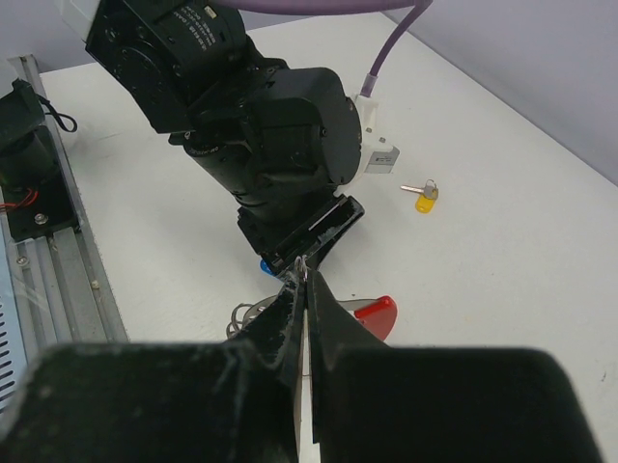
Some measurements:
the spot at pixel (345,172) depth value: 0.236 m
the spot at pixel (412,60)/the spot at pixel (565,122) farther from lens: The spot at pixel (412,60)
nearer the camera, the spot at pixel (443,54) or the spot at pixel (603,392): The spot at pixel (603,392)
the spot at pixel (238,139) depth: 0.235 m
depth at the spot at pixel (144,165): 0.520 m
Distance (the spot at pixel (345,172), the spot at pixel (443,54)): 0.689 m
